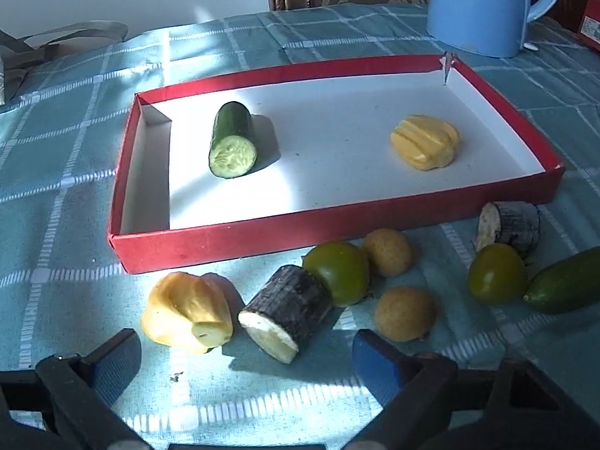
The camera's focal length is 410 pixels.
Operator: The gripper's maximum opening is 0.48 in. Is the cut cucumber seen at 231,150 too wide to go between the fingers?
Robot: Yes
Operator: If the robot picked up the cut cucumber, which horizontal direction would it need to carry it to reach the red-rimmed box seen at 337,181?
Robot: Right
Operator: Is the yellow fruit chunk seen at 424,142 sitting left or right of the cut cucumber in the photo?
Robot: Right
